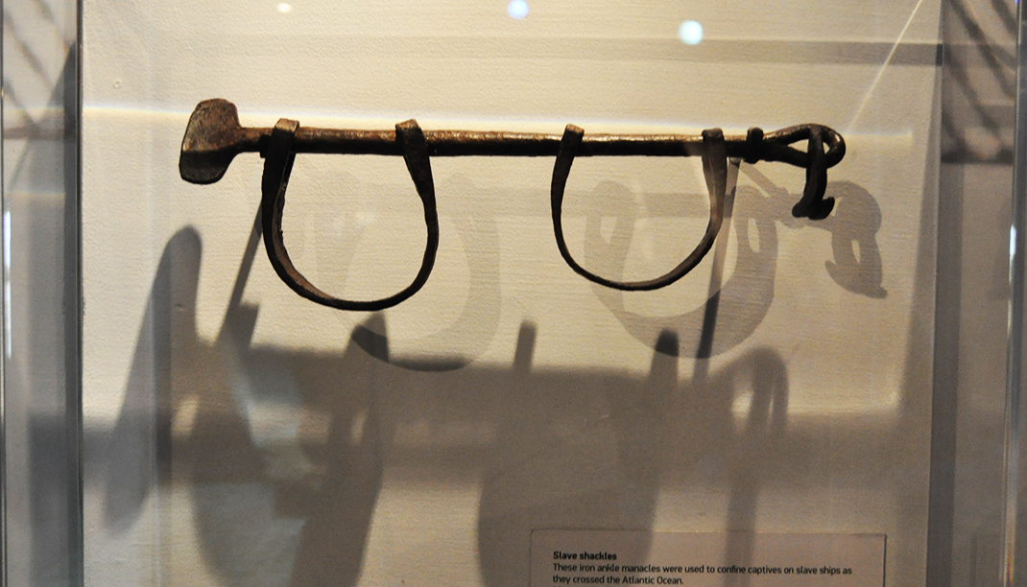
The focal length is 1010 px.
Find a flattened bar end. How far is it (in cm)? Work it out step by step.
Position in the image: (210, 142)
Edges: (194, 182), (226, 100)
Size in the image = √((226 - 194)² + (182 - 100)²) = 88 px
True size ≈ 5.2 cm
Distance from the camera = focal length × true size / size in the image = 1010 × 5.2 / 88 = 59.7 cm
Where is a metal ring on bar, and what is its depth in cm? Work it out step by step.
Position in the image: (277, 204)
Edges: (261, 208), (438, 217)
Size in the image = √((438 - 261)² + (217 - 208)²) = 177 px
True size ≈ 10.3 cm
Distance from the camera = focal length × true size / size in the image = 1010 × 10.3 / 177 = 58.8 cm
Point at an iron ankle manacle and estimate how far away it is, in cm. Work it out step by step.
Position in the image: (420, 146)
Edges: (179, 172), (825, 176)
Size in the image = √((825 - 179)² + (176 - 172)²) = 646 px
True size ≈ 38.3 cm
Distance from the camera = focal length × true size / size in the image = 1010 × 38.3 / 646 = 59.9 cm
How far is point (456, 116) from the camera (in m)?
0.653
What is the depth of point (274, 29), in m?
0.652
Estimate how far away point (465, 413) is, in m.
0.656
